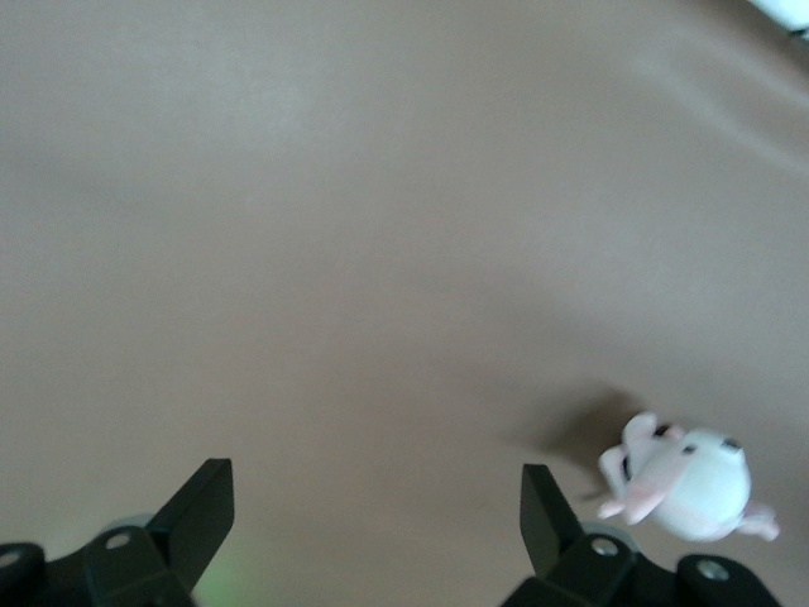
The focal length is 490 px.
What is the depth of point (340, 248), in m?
0.549
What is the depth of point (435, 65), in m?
0.505
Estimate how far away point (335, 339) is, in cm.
57.5
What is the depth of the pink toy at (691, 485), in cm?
54.0
